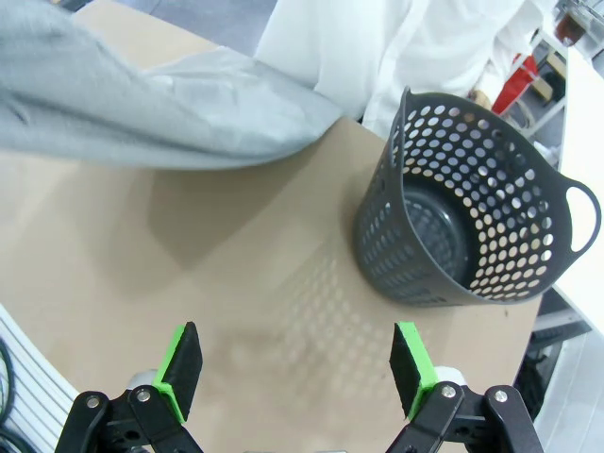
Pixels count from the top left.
> Say which is nearer to the lens: pixel 413,253 or pixel 334,191.
pixel 413,253
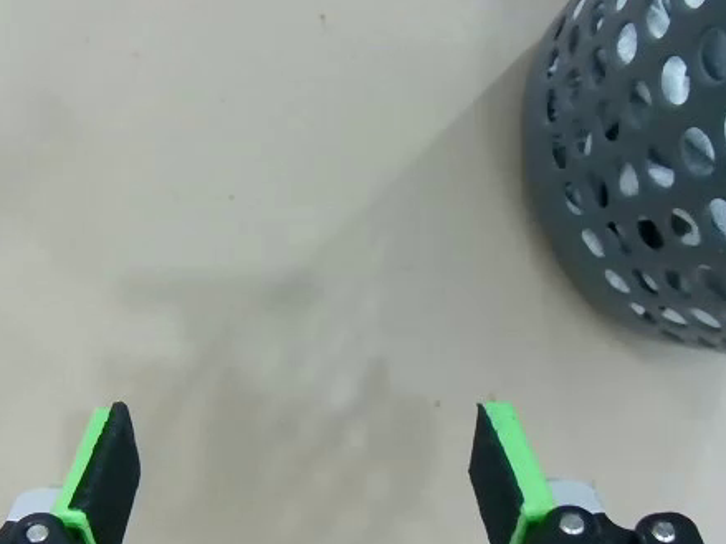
> Say which is nearer to the lens: pixel 166,538 or pixel 652,334.
pixel 166,538
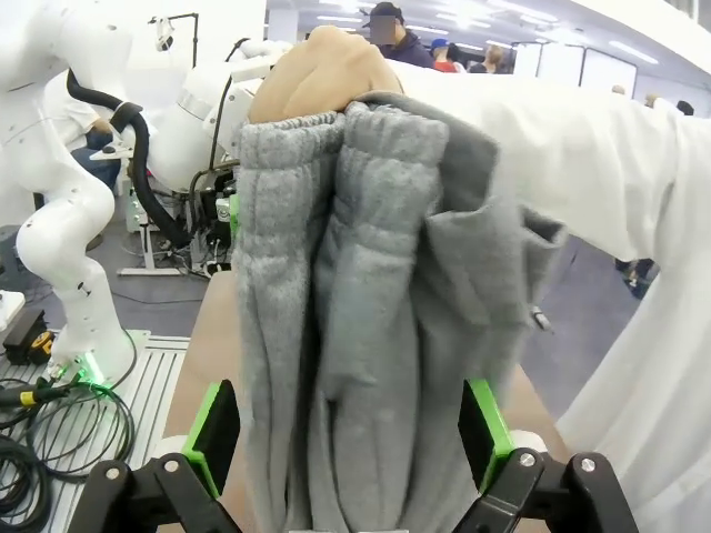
> Say which is nearer to the lens: pixel 76,411 or pixel 541,330.
pixel 76,411
